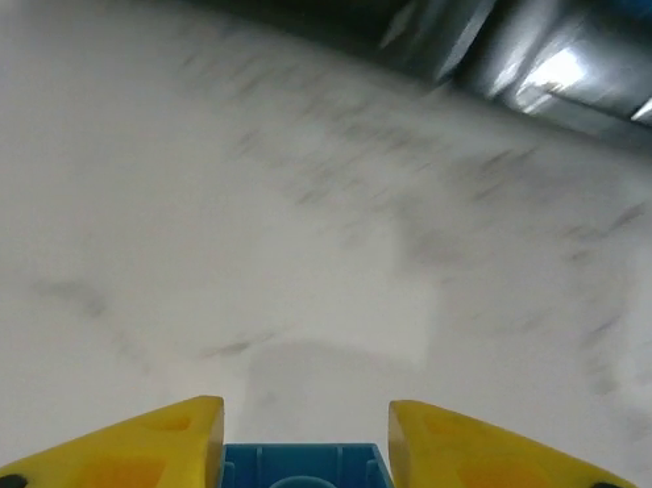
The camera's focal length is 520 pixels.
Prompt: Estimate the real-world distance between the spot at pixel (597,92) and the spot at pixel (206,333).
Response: 108mm

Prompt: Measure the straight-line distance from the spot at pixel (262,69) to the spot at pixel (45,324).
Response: 86mm

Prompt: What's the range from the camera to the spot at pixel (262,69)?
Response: 137mm

